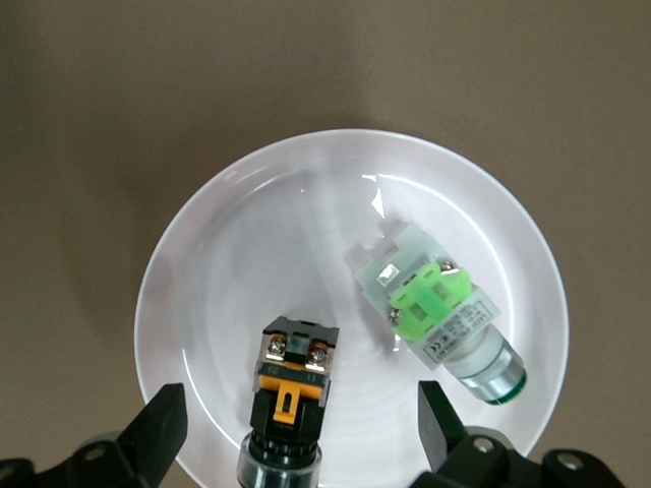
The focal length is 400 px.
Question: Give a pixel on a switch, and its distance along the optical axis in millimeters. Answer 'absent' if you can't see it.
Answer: [293, 381], 150 mm

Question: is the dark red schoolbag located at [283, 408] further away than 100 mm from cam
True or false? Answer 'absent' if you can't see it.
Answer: absent

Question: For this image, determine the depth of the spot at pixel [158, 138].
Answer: Approximately 170 mm

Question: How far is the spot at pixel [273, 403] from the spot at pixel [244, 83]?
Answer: Approximately 131 mm

